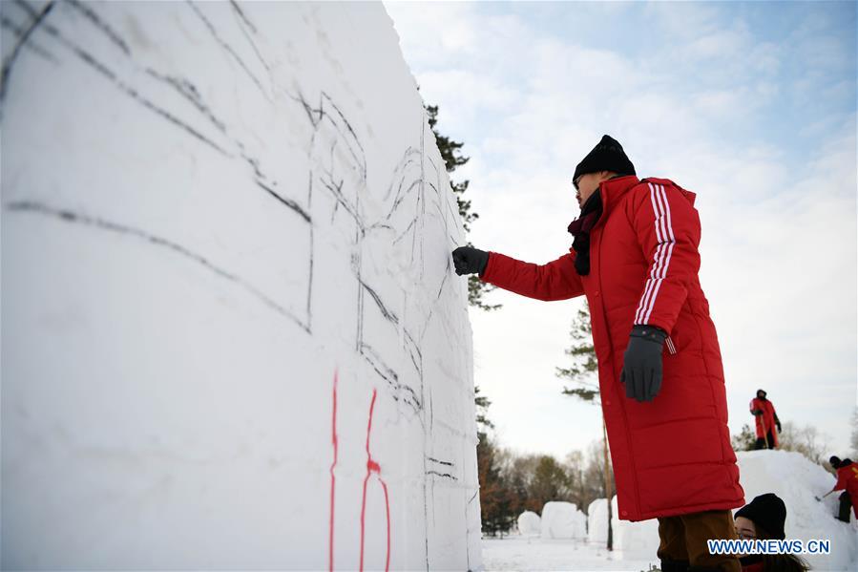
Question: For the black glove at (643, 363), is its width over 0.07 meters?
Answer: yes

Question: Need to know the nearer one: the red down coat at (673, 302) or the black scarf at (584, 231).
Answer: the red down coat

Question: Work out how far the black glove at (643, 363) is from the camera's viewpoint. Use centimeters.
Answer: 211.6 centimeters

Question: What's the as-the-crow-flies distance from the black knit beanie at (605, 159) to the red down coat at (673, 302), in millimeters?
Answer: 805 millimeters

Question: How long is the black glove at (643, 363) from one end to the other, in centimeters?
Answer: 23.2 centimeters

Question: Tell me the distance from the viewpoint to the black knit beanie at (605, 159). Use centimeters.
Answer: 275.0 centimeters

